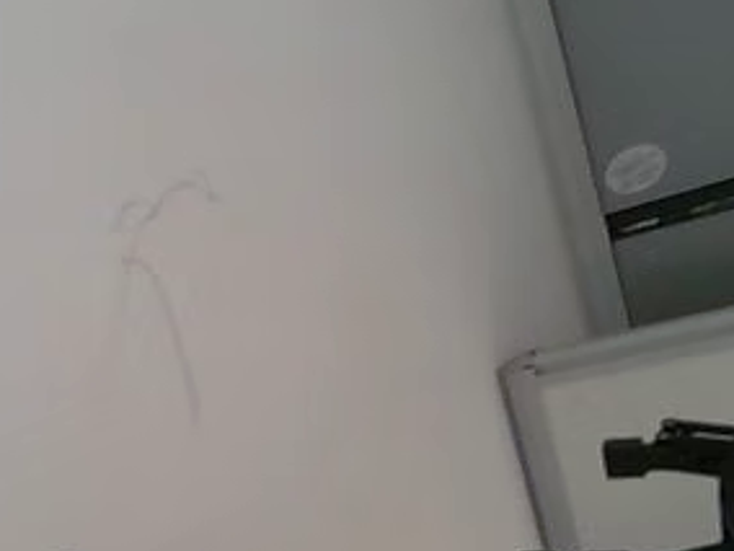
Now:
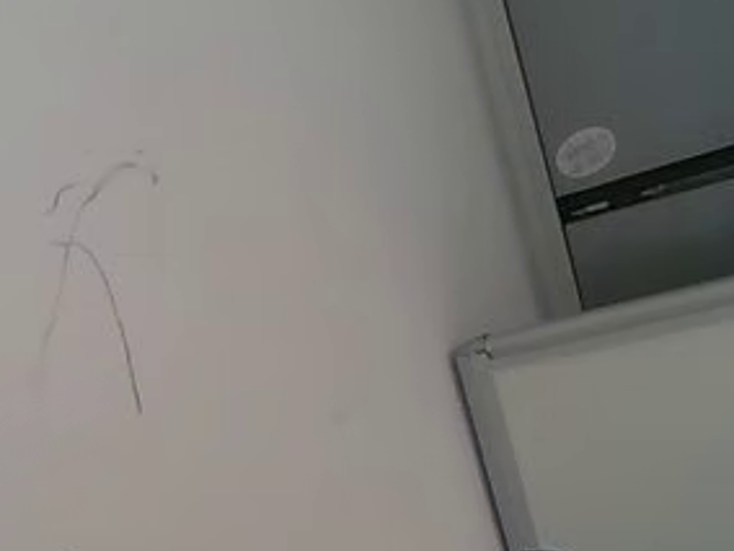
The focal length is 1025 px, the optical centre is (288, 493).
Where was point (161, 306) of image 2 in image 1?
[215, 321]
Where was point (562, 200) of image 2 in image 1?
[611, 217]
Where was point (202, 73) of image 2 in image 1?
[258, 94]
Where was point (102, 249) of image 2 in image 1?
[159, 266]
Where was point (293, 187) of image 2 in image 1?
[345, 205]
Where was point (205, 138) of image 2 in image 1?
[260, 157]
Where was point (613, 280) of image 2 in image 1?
[662, 297]
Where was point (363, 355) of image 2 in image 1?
[411, 370]
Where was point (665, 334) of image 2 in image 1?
[714, 352]
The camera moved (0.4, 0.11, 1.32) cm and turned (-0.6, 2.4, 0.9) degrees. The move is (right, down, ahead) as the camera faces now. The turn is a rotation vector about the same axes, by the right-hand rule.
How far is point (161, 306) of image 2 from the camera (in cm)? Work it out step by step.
Same point in image 1: (215, 321)
Lens distortion: small
With the camera's turn undone = (215, 321) rotated by (0.6, -2.4, -0.9) degrees = (169, 311)
Shift in x = 169 - 161 = 8 px, too small to triangulate
Estimated depth ~ 63.3 cm
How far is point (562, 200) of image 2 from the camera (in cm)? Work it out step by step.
Same point in image 1: (611, 217)
Lens distortion: small
With the camera's turn undone = (611, 217) rotated by (0.6, -2.4, -0.9) degrees = (561, 204)
Shift in y = 204 - 200 = 4 px, too small to triangulate
Estimated depth ~ 109.9 cm
